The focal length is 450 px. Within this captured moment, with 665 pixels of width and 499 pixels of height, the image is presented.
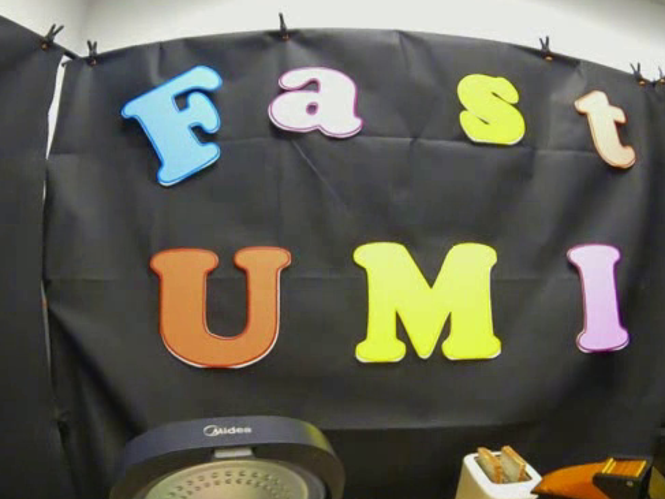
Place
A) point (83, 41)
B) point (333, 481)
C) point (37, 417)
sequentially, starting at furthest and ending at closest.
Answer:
1. point (83, 41)
2. point (37, 417)
3. point (333, 481)

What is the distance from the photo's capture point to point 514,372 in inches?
37.10

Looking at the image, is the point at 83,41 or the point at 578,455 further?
the point at 83,41

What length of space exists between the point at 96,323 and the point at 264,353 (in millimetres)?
411

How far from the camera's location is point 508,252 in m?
1.014

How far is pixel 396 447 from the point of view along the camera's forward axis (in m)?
0.900

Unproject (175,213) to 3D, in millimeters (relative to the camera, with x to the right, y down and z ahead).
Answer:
(-365, -105, 985)

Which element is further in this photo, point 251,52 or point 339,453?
point 251,52

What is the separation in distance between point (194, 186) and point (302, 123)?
1.037 ft

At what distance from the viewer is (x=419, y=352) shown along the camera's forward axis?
96.4 cm

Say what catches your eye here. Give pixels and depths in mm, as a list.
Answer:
- toaster [488,492]: 582 mm

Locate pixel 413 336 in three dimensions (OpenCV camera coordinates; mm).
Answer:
(189, 220, 970)

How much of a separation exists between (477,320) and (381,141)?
1.748 ft

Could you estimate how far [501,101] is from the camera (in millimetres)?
1065

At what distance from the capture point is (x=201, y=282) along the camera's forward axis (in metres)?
0.956

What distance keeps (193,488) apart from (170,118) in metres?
0.988

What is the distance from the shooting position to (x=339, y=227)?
39.61 inches

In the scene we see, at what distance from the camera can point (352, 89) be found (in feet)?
3.509
